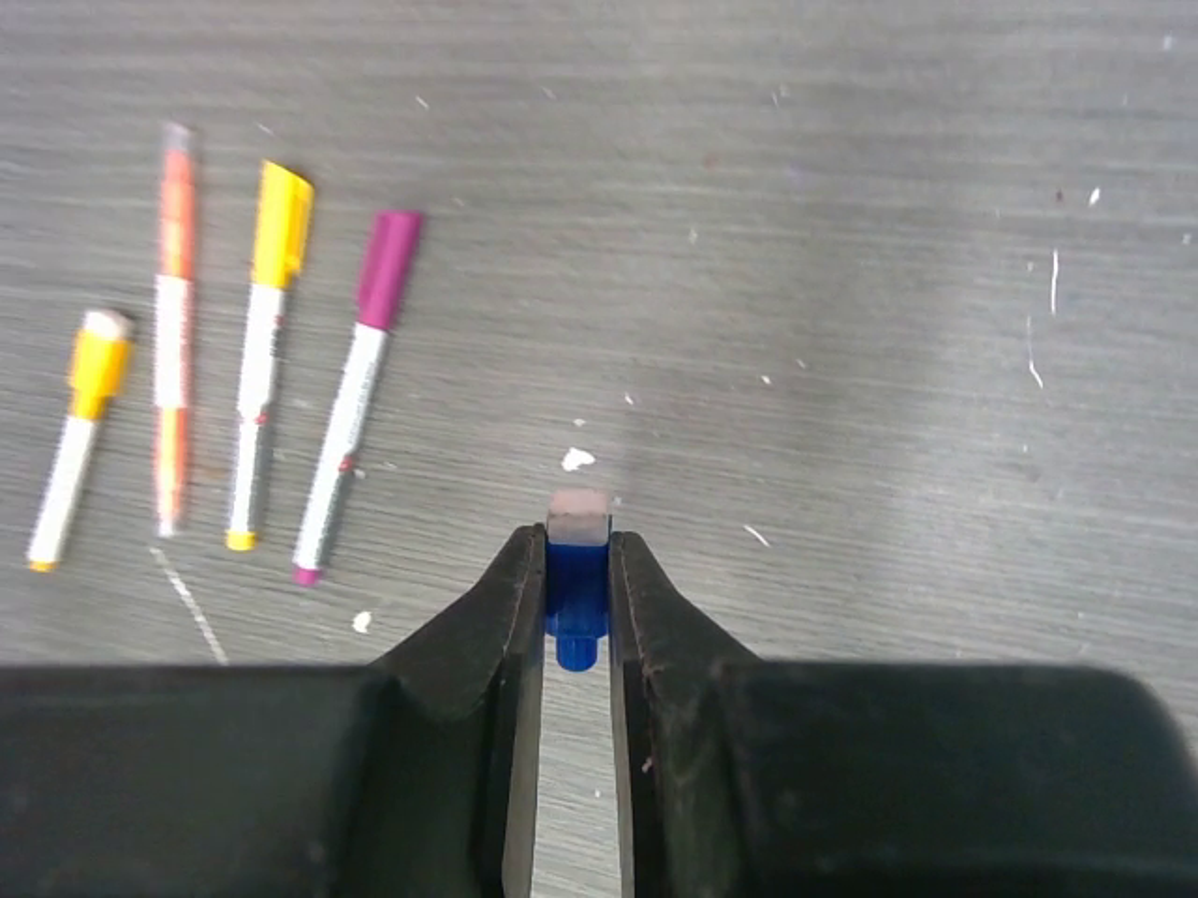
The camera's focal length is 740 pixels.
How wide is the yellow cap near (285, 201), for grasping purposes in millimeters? 17 millimeters
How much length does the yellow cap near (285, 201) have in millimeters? 39 millimeters
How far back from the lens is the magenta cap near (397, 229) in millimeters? 244 millimeters
